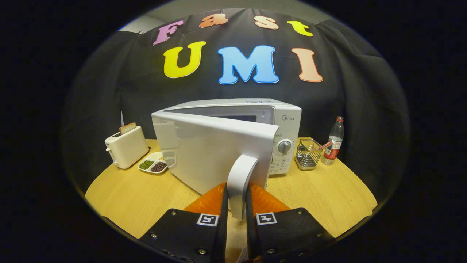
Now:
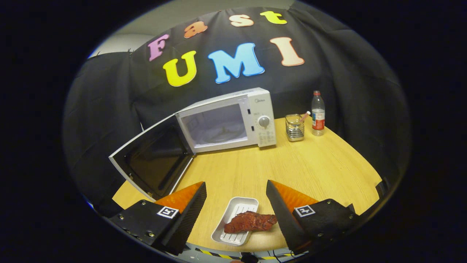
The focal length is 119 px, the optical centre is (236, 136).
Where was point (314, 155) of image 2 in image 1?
[328, 190]
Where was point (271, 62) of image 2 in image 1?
[287, 72]
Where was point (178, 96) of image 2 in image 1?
[170, 90]
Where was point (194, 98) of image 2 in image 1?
[187, 96]
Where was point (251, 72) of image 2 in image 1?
[263, 79]
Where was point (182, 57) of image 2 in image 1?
[189, 46]
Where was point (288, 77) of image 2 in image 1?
[302, 93]
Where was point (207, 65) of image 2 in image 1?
[214, 60]
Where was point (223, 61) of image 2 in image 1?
[234, 59]
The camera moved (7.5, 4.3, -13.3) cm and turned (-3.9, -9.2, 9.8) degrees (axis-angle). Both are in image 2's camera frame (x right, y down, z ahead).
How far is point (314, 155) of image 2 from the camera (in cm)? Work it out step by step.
Same point in image 1: (328, 190)
Lens distortion: too large to triangulate
Estimated depth: about 33.0 cm
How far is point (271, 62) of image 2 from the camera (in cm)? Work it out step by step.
Same point in image 1: (287, 72)
Lens distortion: too large to triangulate
Estimated depth: about 59.6 cm
